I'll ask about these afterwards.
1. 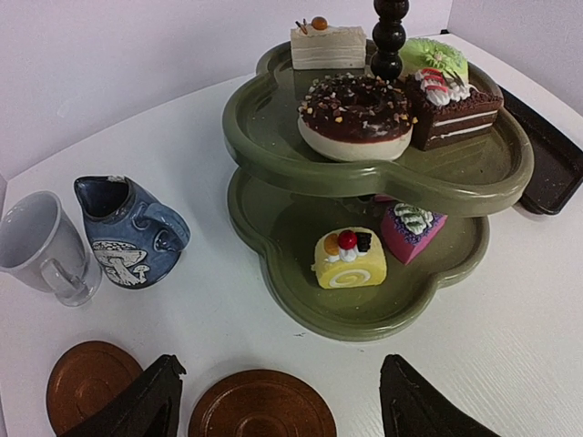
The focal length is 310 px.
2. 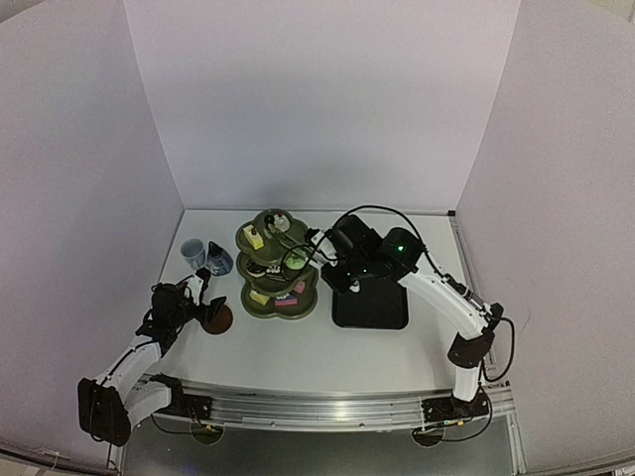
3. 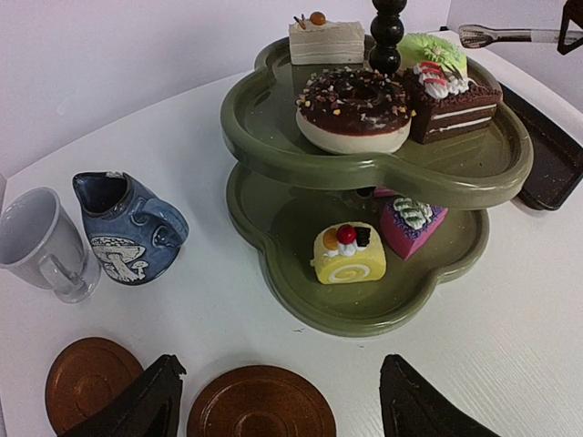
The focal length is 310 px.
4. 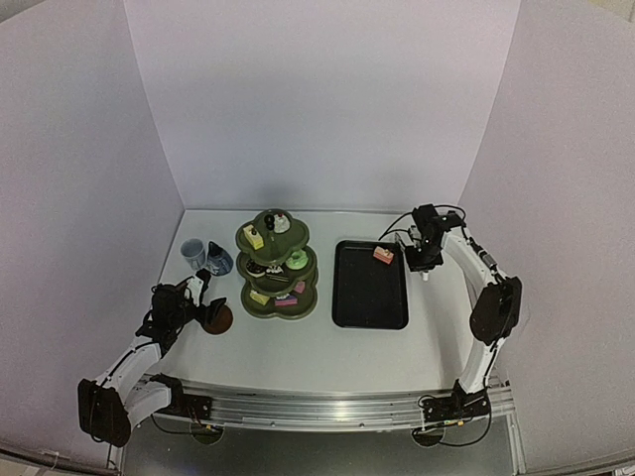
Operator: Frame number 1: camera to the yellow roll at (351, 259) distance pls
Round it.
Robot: Maybe 9 inches.
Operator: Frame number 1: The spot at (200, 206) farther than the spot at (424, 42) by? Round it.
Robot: Around 5 inches, I think.
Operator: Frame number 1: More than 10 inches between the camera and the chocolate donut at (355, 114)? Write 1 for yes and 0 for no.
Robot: 0
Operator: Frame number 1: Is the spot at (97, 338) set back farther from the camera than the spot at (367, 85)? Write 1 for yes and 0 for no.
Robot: 1
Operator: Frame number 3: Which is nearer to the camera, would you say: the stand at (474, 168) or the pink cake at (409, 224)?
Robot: I'd say the stand.
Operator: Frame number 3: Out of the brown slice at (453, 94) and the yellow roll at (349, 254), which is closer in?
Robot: The brown slice.
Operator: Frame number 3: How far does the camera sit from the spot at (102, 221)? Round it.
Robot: 9 inches from the camera.
